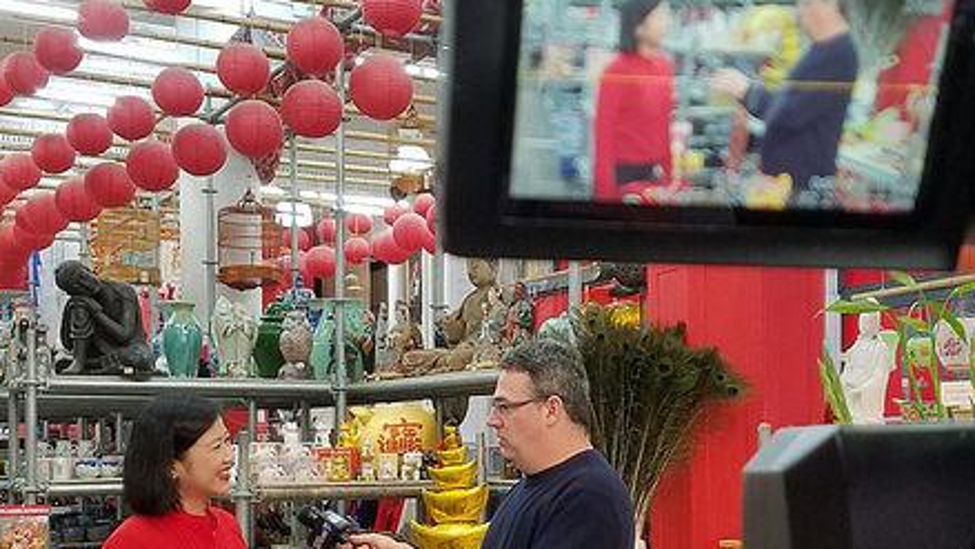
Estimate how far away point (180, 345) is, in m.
5.375
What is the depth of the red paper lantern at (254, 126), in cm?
582.8
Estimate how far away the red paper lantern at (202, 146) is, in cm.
638.9
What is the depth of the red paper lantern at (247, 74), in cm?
569.5
